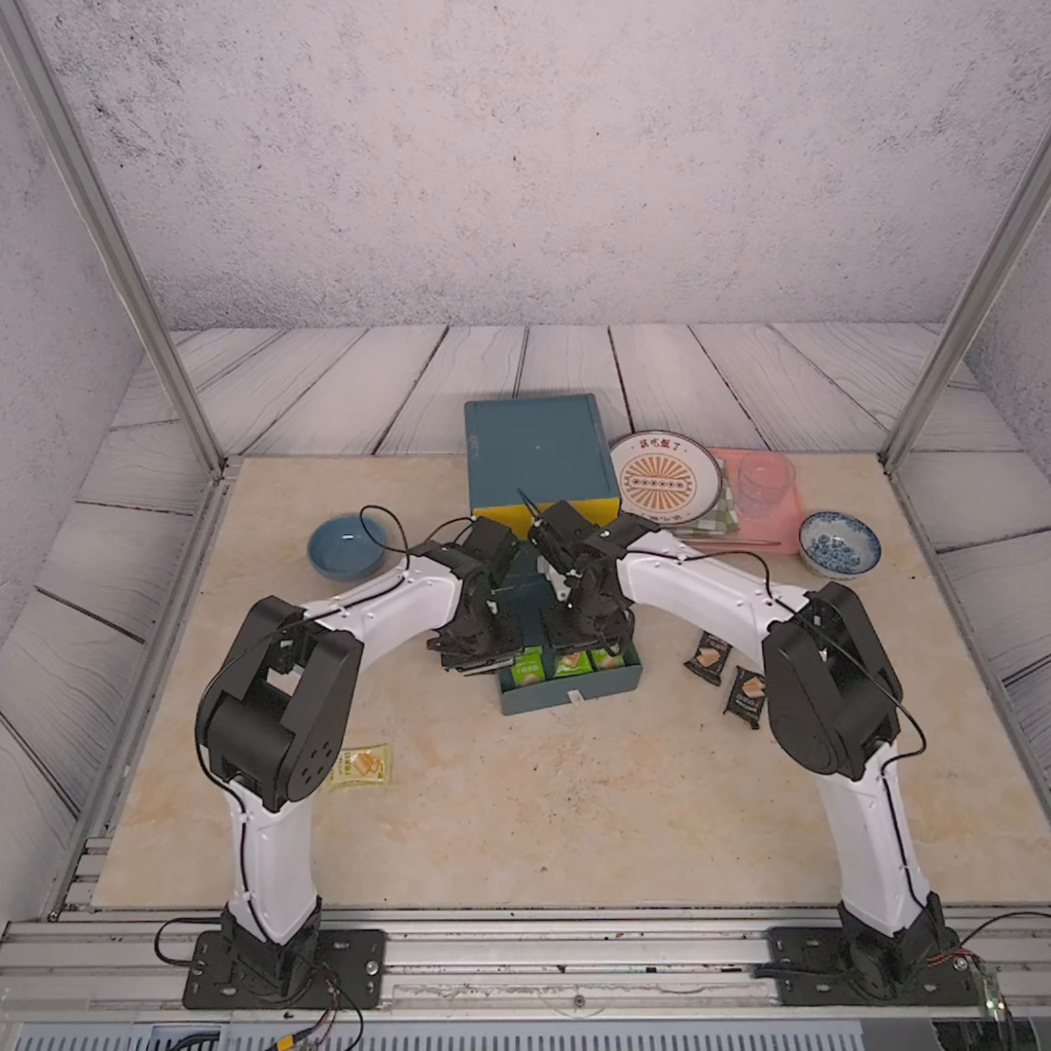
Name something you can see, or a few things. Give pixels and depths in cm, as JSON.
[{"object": "clear glass cup", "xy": [764, 478], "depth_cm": 114.5}, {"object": "aluminium mounting rail", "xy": [443, 968], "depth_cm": 76.1}, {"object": "blue white patterned bowl", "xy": [827, 540], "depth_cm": 110.0}]
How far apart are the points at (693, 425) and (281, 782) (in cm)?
92.5
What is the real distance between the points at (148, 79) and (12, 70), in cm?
13.7
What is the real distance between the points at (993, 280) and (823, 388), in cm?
26.7
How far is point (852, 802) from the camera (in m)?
0.579
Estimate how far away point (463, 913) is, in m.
0.808
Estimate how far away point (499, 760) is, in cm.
89.8
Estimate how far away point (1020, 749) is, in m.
0.951
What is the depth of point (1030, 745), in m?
0.948
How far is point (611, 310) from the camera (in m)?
1.064
